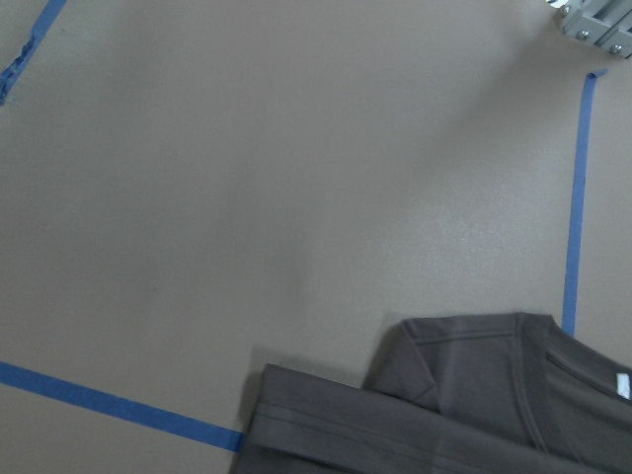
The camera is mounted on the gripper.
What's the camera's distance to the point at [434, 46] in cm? 36.3 cm
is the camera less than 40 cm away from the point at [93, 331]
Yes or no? Yes
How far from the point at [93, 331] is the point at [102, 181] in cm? 9.0 cm
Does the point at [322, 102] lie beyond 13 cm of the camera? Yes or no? Yes
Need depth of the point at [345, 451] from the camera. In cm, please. 25.6 cm
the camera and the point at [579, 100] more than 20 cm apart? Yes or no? Yes
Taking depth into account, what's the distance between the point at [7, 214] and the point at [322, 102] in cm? 21.0 cm
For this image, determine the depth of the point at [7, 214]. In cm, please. 26.4 cm
